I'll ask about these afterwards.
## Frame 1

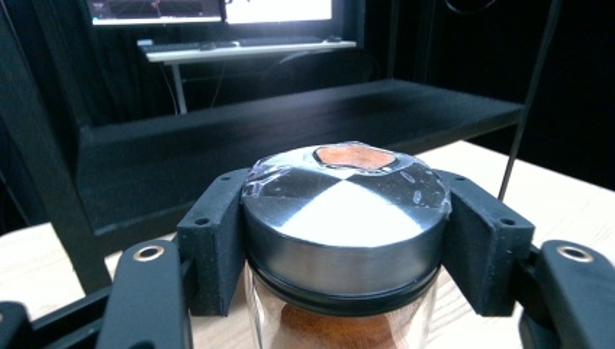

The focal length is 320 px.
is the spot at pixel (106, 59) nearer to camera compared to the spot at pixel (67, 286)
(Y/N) N
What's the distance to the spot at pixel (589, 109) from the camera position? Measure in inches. ~37.2 inches
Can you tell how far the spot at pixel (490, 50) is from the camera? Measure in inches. ~46.4 inches
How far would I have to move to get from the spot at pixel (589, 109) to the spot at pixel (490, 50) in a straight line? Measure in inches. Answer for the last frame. ~15.5 inches
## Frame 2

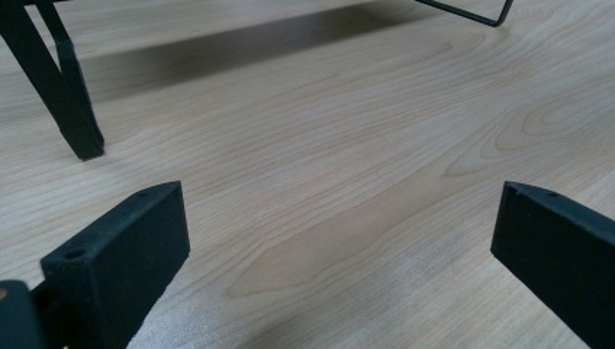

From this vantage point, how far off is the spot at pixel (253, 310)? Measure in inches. ~4.0 inches
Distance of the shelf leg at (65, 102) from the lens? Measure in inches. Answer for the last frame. ~5.1 inches
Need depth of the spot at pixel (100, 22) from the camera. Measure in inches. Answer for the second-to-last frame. ~57.1 inches
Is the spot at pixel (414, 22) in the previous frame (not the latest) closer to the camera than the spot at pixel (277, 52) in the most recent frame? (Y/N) N
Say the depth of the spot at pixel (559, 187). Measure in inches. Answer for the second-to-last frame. ~14.8 inches
